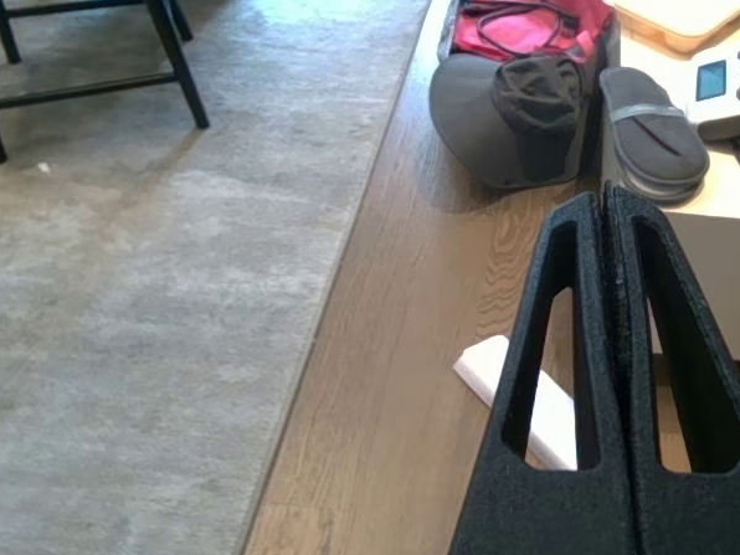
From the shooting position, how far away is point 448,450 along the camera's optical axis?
1215 millimetres

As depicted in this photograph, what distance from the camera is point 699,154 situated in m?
0.958

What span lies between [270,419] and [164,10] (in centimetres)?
84.6

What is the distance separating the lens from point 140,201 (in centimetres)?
164.7

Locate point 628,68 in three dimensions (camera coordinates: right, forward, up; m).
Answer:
(0.374, 1.115, 0.306)

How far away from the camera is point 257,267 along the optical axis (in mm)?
1500

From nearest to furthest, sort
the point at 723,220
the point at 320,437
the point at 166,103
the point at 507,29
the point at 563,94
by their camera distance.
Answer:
the point at 723,220, the point at 320,437, the point at 563,94, the point at 507,29, the point at 166,103

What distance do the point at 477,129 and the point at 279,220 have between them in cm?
41.0

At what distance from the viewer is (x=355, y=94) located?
1.833 m

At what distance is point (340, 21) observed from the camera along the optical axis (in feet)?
6.698

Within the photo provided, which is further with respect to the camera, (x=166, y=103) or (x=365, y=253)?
(x=166, y=103)

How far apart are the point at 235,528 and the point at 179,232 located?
610 millimetres

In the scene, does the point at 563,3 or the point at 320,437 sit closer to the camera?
the point at 320,437

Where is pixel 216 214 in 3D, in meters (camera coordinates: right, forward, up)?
(-0.281, 1.606, 0.123)

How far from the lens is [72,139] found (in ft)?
5.877

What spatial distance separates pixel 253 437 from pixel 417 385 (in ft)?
0.836

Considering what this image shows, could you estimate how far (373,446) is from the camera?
1.233 metres

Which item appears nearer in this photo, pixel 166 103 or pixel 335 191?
pixel 335 191

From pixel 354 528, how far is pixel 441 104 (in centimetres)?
76.4

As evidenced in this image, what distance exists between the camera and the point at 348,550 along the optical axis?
3.713ft

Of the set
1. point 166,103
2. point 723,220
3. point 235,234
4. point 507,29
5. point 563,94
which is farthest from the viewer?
point 166,103

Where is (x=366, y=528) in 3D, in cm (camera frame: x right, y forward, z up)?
(-0.1, 115.0, -34.7)

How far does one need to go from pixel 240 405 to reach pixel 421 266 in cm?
39.5
